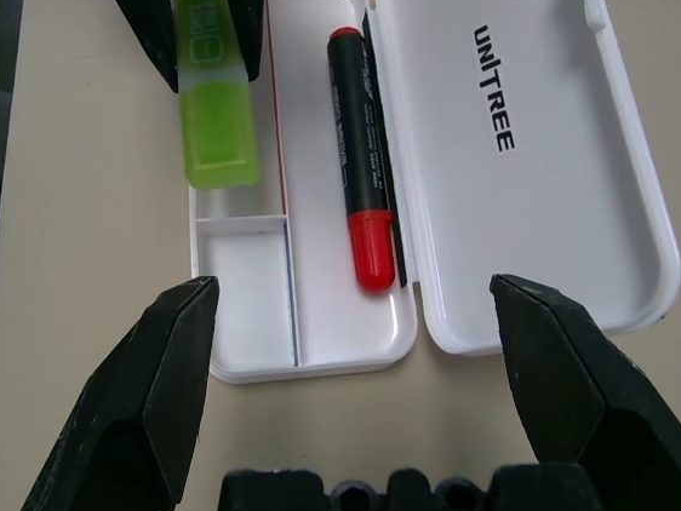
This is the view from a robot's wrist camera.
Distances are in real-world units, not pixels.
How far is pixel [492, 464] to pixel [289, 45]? About 20.8 centimeters.
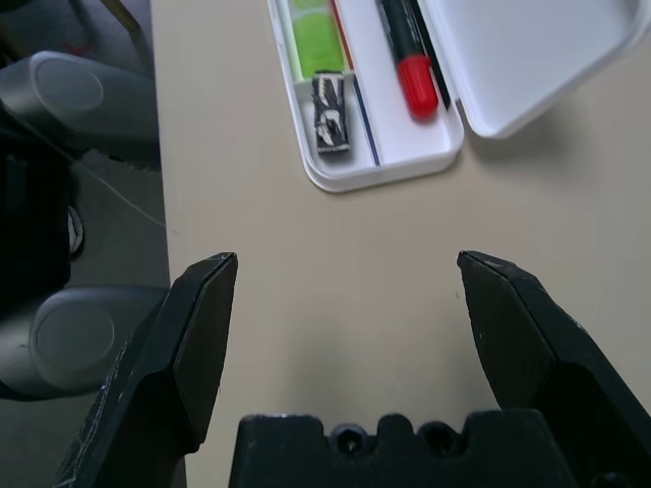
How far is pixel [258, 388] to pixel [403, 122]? About 16.3 centimeters.
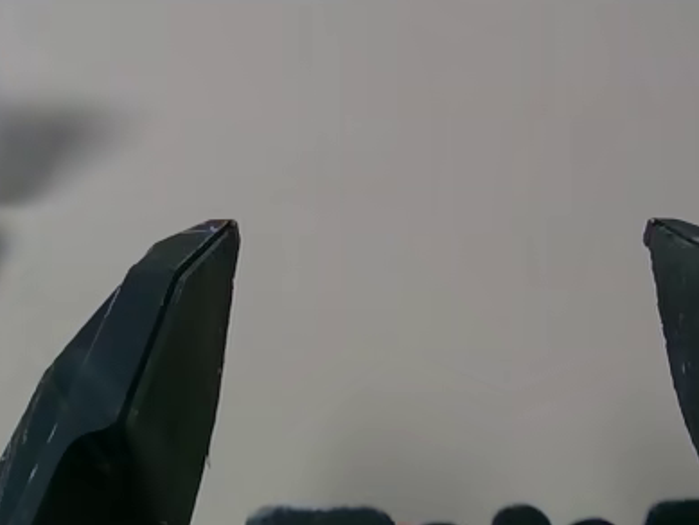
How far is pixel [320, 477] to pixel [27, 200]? About 15.2 centimeters.
